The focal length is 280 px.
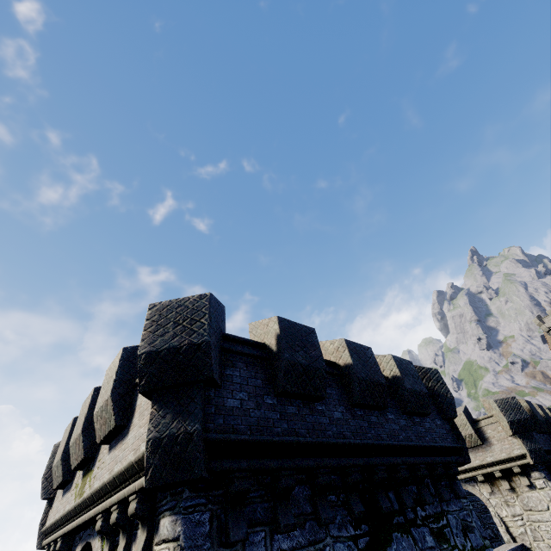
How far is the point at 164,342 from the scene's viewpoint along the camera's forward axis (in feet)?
16.9

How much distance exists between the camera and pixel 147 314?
564 centimetres

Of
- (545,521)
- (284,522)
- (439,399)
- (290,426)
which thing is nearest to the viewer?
(284,522)

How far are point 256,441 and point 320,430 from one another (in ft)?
5.97

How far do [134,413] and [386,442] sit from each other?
614 cm

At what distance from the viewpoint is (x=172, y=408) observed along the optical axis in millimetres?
4648

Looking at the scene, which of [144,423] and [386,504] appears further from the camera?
[386,504]

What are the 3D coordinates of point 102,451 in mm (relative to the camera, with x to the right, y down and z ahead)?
(-4264, 4349, 6805)

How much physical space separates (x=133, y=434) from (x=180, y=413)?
171 cm

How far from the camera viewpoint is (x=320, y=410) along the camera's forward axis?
648 centimetres

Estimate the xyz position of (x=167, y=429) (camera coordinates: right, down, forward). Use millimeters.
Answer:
(-1740, 2475, 4438)

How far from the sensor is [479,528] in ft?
27.0

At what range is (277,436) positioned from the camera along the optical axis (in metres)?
5.27

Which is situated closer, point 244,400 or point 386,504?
point 244,400

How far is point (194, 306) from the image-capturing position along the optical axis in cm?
565

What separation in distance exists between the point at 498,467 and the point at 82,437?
20.6 m

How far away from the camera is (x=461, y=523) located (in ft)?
25.7

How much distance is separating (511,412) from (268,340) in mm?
17514

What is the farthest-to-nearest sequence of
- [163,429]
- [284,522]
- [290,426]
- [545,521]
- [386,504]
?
[545,521]
[386,504]
[290,426]
[284,522]
[163,429]

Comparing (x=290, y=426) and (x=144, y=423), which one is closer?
(x=144, y=423)

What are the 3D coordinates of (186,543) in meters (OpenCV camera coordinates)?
(-1.29, 3.87, 3.98)

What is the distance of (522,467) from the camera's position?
15148 mm

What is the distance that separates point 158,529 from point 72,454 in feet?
17.2
